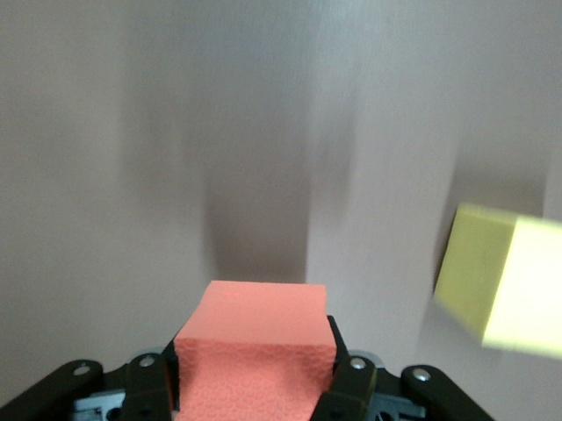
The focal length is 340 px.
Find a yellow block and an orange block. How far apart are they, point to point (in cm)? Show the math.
Yellow block: pixel (500, 275), depth ≈ 17.2 cm
Orange block: pixel (256, 346), depth ≈ 11.6 cm
Gap across the image ≈ 12.1 cm
Depth gap = 17.2 - 11.6 = 5.6 cm
Total distance = sqrt(gap across the image^2 + depth gap^2) = sqrt(12.1^2 + 5.6^2) = 13.3 cm
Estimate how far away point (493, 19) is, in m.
0.207
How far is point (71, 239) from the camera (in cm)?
22.5
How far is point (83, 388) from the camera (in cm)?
10.0
